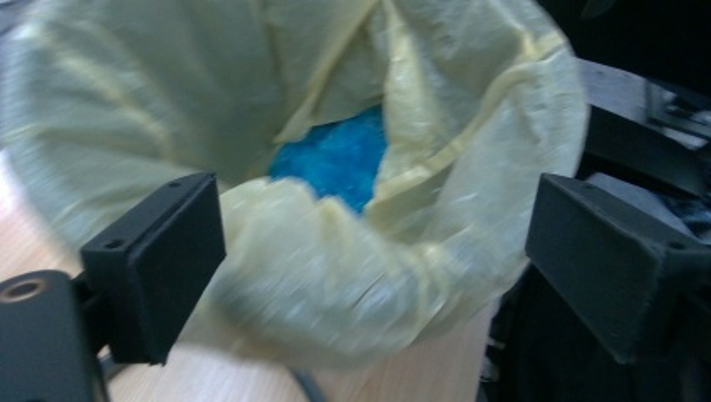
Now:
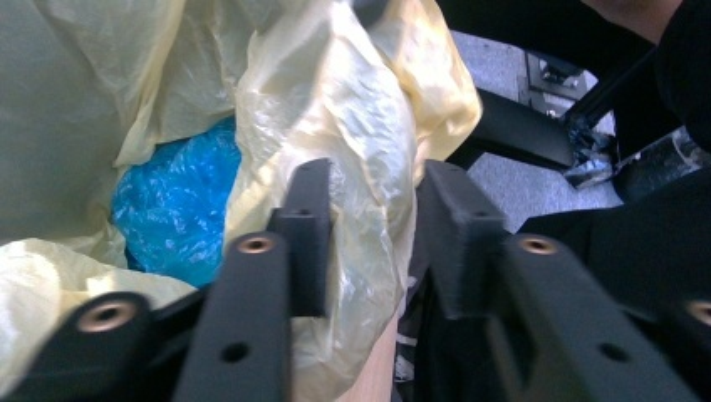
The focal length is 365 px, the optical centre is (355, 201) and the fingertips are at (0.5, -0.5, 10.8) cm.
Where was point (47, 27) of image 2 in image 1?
[260, 30]
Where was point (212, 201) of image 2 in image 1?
[351, 177]
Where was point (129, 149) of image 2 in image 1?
[291, 129]
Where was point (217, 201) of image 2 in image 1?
[356, 177]
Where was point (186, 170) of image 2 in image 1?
[334, 148]
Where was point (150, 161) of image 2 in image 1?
[303, 140]
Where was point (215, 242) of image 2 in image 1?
[352, 210]
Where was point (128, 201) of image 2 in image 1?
[282, 171]
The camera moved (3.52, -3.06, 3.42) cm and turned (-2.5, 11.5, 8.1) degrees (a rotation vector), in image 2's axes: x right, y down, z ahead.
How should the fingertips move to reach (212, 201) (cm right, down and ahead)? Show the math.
In image 1: (351, 177)
Lens distortion: small
With the camera's turn undone = (351, 177) rotated by (2.5, -11.5, -8.1) degrees = (272, 166)
Parallax in x = 272 - 212 = 60 px
Pixels from centre = 272 - 355 = -83 px
Depth = (focal length * move right - pixels from centre * move ahead) / parallax = (365 * 3.52 - (-83) * 3.42) / 60 = (1284.8 - (-283.86)) / 60 = 1568.66 / 60 = 26.1 cm
Right of the camera = (x - centre x) * depth / focal length = (212 - 355) * 26.1 / 365 = -10.2 cm
Down from the camera = (y - centre y) * depth / focal length = (201 - 201) * 26.1 / 365 = 0.0 cm
From the fingertips = (right, down, depth) - fingertips = (-10.2, 0.0, 26.1) - (0.5, -0.5, 10.8) = (-10.7, 0.5, 15.3) cm
Between the fingers? no
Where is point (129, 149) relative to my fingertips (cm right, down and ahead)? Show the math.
In image 1: (291, 129)
Lens distortion: small
With the camera's turn undone = (291, 129) rotated by (2.5, -11.5, -8.1) degrees = (199, 123)
Parallax in x = 199 - 129 = 70 px
Pixels from centre = 199 - 355 = -156 px
Depth = (focal length * move right - pixels from centre * move ahead) / parallax = (365 * 3.52 - (-156) * 3.42) / 70 = (1284.8 - (-533.52)) / 70 = 1818.32 / 70 = 26.0 cm
Right of the camera = (x - centre x) * depth / focal length = (129 - 355) * 26.0 / 365 = -16.1 cm
Down from the camera = (y - centre y) * depth / focal length = (149 - 201) * 26.0 / 365 = -3.7 cm
From the fingertips = (right, down, depth) - fingertips = (-16.1, -3.7, 26.0) - (0.5, -0.5, 10.8) = (-16.6, -3.2, 15.2) cm
Between the fingers? no
